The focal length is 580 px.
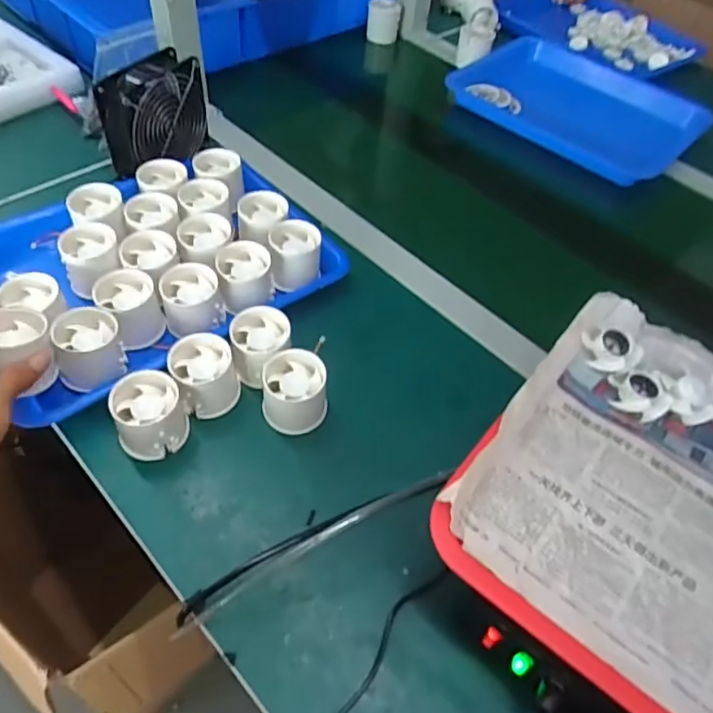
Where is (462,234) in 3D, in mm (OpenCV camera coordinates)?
(188, -216, 1021)

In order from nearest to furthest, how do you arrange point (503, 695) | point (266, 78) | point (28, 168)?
point (503, 695), point (28, 168), point (266, 78)

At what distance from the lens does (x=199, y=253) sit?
0.561 meters

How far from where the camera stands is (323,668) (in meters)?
0.388

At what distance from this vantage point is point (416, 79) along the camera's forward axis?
3.452ft

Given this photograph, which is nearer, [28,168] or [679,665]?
[679,665]

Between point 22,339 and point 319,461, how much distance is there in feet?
0.846

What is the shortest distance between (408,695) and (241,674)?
11.3 cm

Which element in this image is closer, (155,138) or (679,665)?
(679,665)

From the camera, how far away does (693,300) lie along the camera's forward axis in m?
0.662

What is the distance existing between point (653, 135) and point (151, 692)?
3.456ft

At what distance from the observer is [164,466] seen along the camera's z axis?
472mm

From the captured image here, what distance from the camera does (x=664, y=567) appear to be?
1.180ft

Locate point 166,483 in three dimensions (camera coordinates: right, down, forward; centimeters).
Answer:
(-15.3, 10.3, 46.4)

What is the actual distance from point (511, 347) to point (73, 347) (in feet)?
1.333

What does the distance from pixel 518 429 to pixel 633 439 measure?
86mm

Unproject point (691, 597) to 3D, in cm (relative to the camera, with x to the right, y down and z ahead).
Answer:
(20.3, 14.6, 34.9)

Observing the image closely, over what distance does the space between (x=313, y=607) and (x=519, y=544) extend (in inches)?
6.14

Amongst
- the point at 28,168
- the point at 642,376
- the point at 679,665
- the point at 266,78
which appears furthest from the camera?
the point at 266,78

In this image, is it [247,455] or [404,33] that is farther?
[404,33]

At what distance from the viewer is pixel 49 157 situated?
708 millimetres

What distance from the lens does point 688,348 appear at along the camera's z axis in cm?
45.5

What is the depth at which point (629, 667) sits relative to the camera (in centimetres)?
32.5
